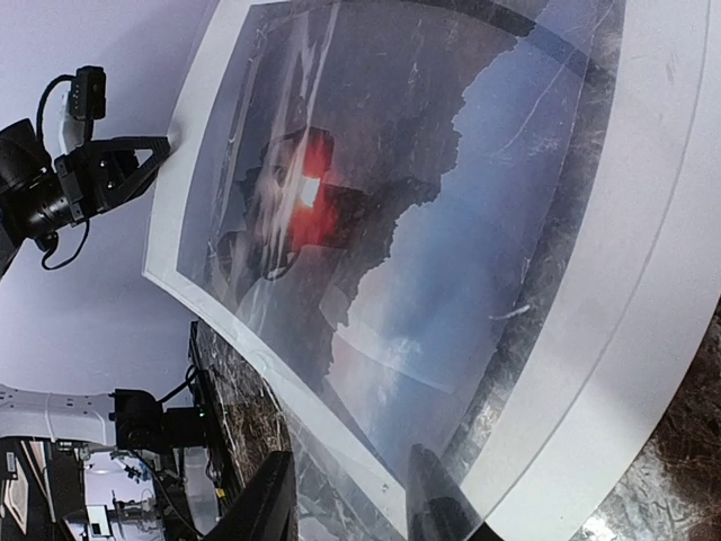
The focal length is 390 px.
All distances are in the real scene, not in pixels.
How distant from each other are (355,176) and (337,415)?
0.141 m

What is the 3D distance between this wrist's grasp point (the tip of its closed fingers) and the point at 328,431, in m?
0.147

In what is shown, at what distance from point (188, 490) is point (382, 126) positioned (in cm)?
96.0

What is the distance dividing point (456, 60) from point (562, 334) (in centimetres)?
12.0

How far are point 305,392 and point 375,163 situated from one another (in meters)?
0.156

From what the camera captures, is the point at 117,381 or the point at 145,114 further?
the point at 117,381

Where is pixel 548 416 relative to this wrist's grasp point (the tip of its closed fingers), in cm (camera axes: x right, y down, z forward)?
(6.6, -0.4, 1.8)

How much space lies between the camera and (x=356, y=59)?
220mm

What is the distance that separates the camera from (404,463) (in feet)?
0.557

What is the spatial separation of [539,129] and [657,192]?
48mm

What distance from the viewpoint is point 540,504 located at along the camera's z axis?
0.356ft

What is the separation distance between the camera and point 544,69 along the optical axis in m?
0.112

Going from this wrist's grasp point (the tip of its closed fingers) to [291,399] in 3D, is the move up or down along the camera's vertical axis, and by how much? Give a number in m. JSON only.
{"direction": "down", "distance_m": 0.043}

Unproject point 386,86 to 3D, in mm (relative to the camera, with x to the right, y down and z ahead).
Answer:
(20, -100, 192)

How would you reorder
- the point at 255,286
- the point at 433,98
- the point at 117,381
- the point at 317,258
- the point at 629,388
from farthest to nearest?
the point at 117,381, the point at 255,286, the point at 317,258, the point at 433,98, the point at 629,388

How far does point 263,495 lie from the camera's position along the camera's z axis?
0.070 metres

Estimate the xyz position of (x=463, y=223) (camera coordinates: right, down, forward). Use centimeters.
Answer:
(4.5, -1.9, 14.7)

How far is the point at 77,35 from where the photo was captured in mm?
377

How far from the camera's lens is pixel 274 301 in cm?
30.4

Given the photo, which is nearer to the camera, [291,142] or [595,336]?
[595,336]

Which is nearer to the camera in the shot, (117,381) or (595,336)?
(595,336)

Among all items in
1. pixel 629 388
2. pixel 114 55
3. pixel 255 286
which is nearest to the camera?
pixel 629 388

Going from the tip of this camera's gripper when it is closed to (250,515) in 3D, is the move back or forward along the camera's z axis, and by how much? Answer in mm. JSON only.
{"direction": "back", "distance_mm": 31}

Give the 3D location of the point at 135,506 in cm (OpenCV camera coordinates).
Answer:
(-185.8, 203.6, 256.5)

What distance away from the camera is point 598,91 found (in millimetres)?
96

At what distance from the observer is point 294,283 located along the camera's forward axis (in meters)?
0.276

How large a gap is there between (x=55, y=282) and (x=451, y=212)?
25.69 inches
